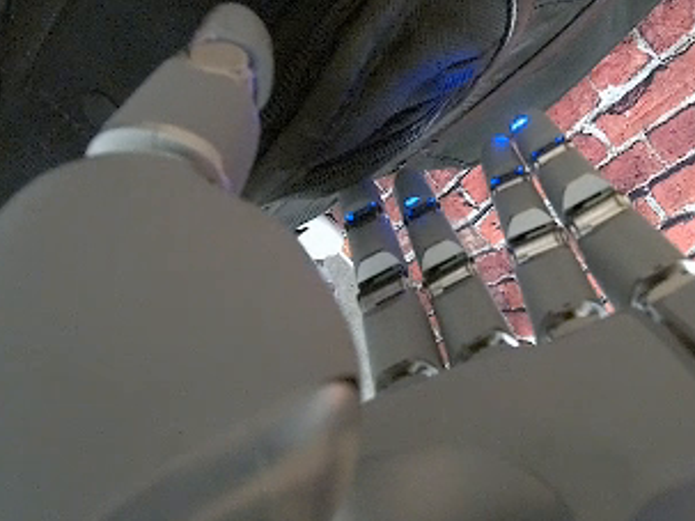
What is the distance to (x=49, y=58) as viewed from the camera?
16.4cm

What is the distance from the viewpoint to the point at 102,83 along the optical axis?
0.537 feet

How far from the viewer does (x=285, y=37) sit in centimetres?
15.0

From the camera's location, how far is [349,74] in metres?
0.138

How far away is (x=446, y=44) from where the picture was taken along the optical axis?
0.160 metres

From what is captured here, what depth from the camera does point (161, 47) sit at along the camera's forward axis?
15.7 centimetres

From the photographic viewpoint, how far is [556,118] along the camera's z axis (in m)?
0.770

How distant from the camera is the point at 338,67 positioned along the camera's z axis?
0.138m

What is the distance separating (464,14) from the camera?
160mm
